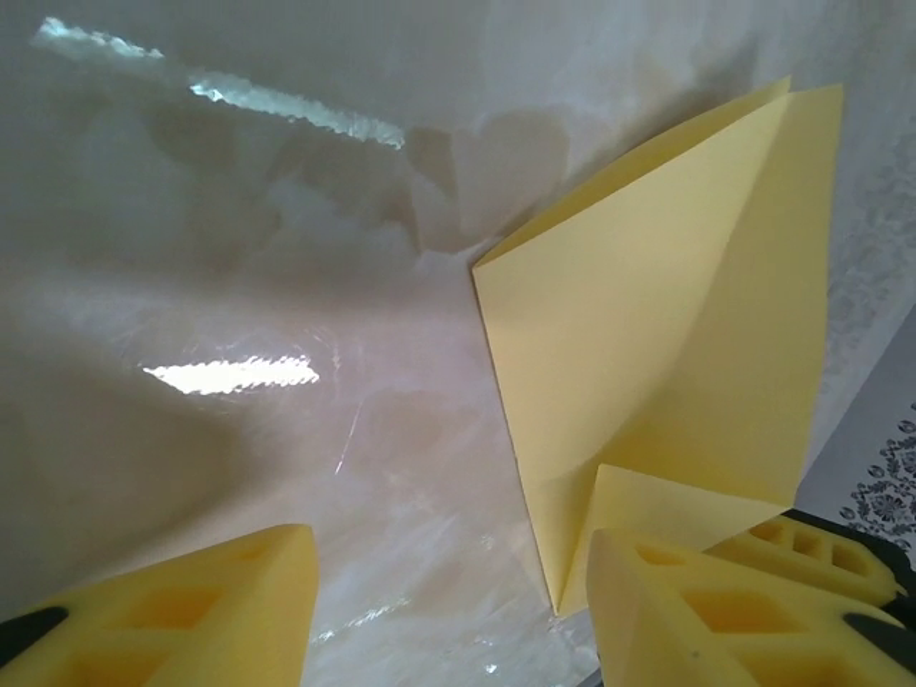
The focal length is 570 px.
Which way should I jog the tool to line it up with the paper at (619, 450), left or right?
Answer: Right
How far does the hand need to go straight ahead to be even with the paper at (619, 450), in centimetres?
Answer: 8.3 centimetres
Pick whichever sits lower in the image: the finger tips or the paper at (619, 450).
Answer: The finger tips
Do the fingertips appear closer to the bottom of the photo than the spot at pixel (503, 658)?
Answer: No
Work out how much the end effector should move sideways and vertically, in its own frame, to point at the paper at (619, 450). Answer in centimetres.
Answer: 5.4 centimetres right, 3.9 centimetres down
